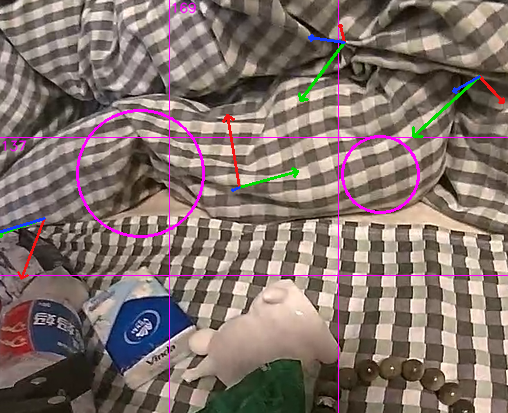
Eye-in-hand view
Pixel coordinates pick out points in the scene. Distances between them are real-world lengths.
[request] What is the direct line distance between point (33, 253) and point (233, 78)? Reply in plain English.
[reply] approx 8.2 in
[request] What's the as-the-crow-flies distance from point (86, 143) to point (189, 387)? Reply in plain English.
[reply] About 9.4 in apart.
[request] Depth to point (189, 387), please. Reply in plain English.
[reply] It's 8.7 in away.
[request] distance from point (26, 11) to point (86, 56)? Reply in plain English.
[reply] Estimated: 3.2 in.
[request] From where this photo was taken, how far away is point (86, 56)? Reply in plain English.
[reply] Approximately 14.2 in.
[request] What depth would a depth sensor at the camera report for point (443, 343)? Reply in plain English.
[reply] Approximately 8.2 in.
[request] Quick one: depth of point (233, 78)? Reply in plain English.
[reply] It's 12.6 in away.
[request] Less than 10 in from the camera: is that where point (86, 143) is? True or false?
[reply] false
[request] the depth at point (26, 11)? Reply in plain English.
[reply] 13.0 in or so.
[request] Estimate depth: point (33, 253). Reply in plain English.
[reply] Depth: 12.6 in.
